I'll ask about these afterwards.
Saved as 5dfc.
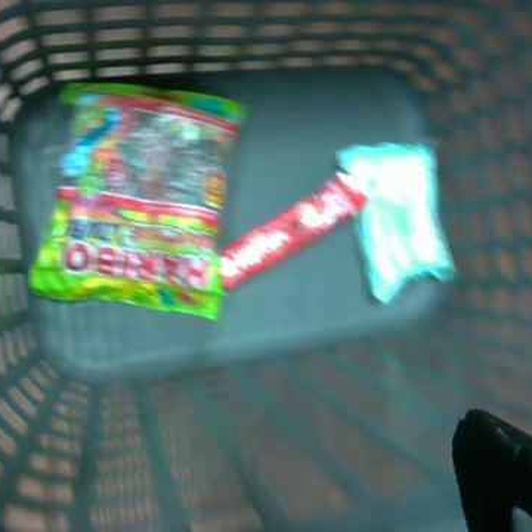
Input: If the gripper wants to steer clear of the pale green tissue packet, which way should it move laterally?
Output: Left
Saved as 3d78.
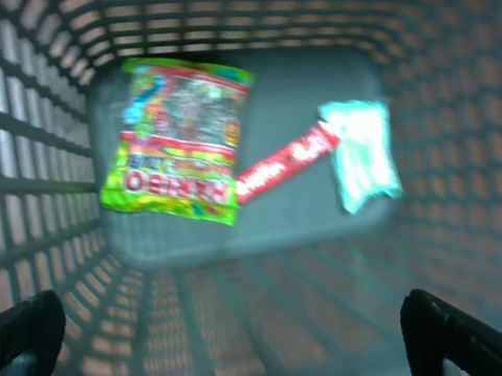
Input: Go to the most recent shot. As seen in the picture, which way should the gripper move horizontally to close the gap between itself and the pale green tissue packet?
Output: Right
